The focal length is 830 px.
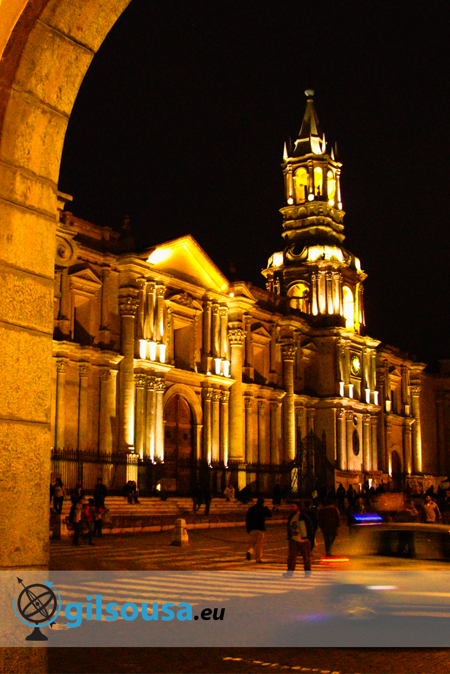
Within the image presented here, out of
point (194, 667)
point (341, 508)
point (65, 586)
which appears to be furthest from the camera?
point (341, 508)

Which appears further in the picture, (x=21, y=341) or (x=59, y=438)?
(x=59, y=438)

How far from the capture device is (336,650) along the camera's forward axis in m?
9.02

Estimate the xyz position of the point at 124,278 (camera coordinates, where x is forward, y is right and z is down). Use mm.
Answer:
(36125, -4393, -2558)

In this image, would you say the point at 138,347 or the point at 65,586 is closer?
the point at 65,586

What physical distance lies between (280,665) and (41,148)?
5585mm

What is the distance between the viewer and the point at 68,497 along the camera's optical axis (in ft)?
94.8

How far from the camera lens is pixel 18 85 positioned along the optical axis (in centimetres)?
561

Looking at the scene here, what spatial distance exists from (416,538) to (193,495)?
80.3ft

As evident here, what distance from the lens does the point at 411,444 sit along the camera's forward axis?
61812 mm

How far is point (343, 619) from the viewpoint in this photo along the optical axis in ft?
31.9

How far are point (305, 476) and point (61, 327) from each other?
16434mm

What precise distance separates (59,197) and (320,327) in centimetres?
2461

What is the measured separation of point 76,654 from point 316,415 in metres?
43.2

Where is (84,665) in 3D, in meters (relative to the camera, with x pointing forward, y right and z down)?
(8.12, -1.38, 3.21)

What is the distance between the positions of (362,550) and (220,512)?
2492cm

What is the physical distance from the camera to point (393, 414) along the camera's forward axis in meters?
59.2

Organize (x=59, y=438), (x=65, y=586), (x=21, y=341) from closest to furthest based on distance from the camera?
(x=21, y=341) < (x=65, y=586) < (x=59, y=438)

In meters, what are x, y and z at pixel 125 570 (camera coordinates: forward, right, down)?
(14.99, -1.80, 4.23)

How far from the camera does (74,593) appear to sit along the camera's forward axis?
12.1 meters

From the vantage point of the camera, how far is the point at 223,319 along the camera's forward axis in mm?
42188

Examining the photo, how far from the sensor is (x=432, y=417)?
67.3 m

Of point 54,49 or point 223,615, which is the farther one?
point 223,615
